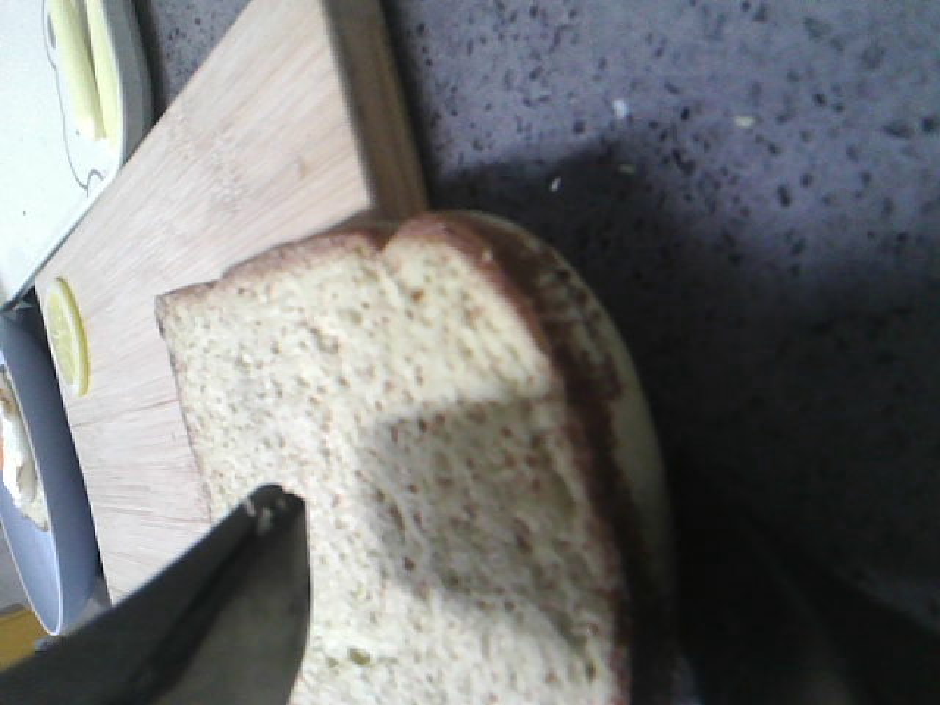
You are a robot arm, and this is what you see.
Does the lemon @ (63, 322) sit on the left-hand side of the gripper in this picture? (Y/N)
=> Y.
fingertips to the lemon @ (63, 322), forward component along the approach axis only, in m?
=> 0.228 m.
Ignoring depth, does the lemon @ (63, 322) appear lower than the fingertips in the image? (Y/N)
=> N.
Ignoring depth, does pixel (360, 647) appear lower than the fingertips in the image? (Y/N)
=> Y.
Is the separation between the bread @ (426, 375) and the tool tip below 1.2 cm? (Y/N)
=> N.
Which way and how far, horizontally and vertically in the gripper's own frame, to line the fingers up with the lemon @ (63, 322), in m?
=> Left: 0.196 m, down: 0.045 m.
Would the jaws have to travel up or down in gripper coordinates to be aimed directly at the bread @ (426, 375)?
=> Up.
